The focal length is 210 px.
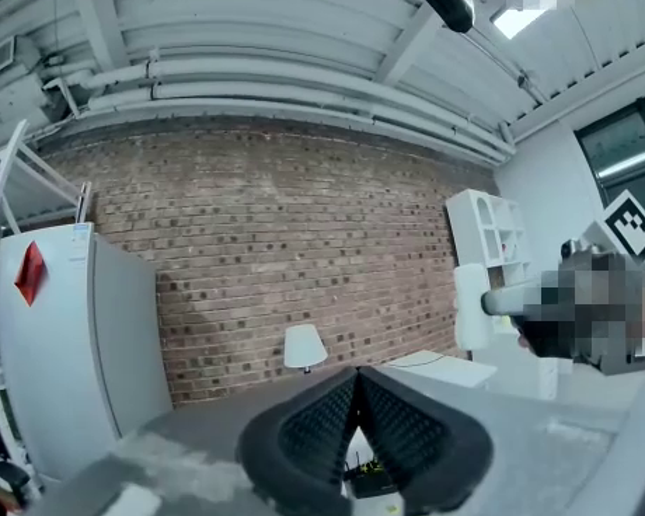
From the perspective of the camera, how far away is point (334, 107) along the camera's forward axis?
133.8cm

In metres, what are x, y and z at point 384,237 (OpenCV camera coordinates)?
(0.434, -0.143, 1.427)

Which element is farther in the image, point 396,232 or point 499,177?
point 499,177

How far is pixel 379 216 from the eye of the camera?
1.45 m

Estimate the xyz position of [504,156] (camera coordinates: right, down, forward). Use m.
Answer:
(2.023, -1.181, 1.747)

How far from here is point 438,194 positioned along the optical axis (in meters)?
1.66

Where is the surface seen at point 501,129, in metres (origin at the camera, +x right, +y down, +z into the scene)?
(2.045, -1.539, 1.733)

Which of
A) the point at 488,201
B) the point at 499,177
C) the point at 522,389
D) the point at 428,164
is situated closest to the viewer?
the point at 522,389

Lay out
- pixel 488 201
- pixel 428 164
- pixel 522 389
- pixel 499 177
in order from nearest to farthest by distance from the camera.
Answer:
pixel 522 389 → pixel 488 201 → pixel 428 164 → pixel 499 177

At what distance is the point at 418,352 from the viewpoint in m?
1.31

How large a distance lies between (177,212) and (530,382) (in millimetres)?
2412

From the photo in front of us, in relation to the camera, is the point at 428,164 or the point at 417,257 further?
the point at 428,164

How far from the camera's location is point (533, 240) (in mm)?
1625

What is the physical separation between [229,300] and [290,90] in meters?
1.32

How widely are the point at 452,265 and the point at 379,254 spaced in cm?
71.1

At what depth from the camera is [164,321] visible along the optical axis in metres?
0.99

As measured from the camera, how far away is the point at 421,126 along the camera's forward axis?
1458 millimetres

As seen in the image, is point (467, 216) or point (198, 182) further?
point (467, 216)

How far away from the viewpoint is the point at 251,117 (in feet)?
4.42

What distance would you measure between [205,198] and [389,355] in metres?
1.50

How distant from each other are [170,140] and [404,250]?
177.9 cm

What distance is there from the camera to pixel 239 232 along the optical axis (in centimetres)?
118.7

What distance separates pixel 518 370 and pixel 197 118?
2779 millimetres
